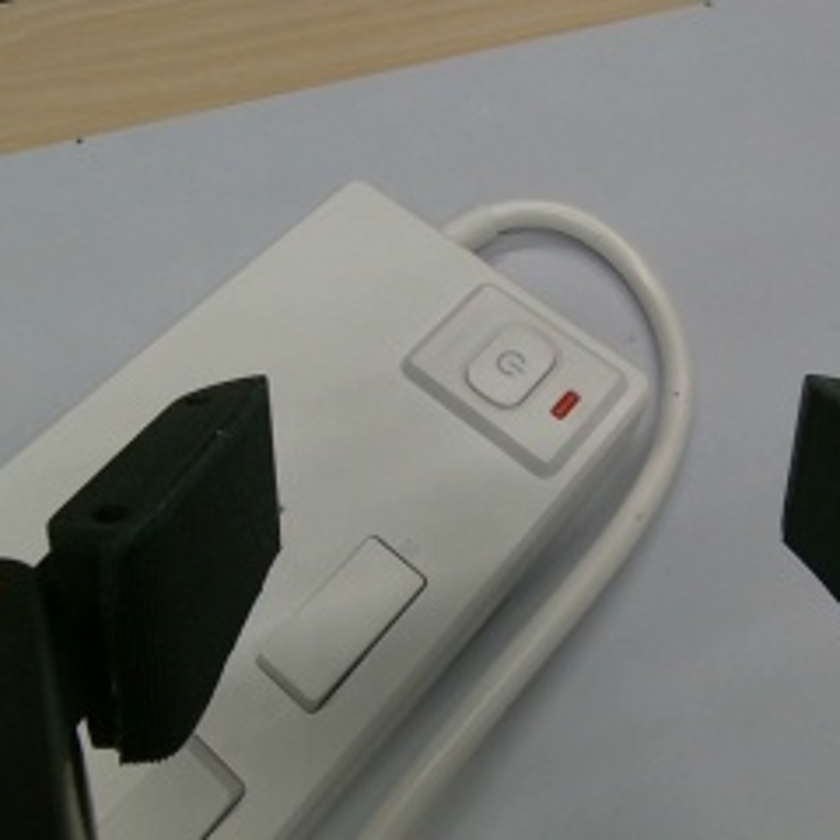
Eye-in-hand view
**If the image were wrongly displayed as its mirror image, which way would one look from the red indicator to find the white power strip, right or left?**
Right

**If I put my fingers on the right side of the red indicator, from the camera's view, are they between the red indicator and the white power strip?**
No

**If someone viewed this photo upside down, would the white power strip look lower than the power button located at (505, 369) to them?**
No

